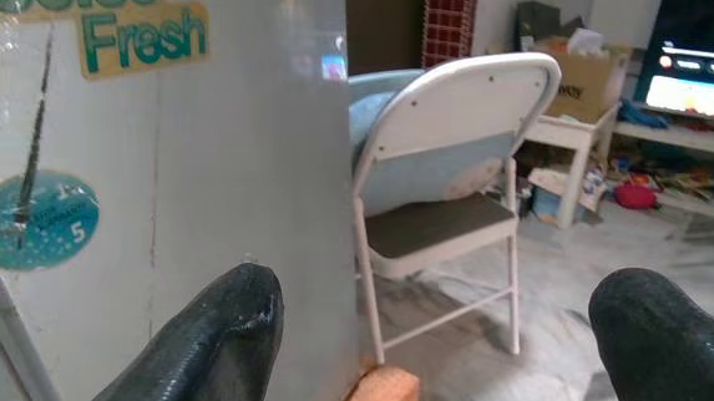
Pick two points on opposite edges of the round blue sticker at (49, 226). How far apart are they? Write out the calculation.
Physical span ≈ 6.9 cm
Edges: (49, 171), (49, 267)
Span in the image = 267 - 171 = 96 px
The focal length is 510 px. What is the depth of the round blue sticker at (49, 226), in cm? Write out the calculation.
Distance from the camera = focal length * physical span / span in the image = 510 * 6.9 / 96 = 36.7 cm
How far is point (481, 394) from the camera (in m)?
1.16
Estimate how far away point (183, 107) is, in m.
0.43
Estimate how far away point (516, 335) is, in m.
1.25
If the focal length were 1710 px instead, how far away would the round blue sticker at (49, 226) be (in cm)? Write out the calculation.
Distance from the camera = focal length * physical span / span in the image = 1710 * 6.9 / 96 = 122.9 cm
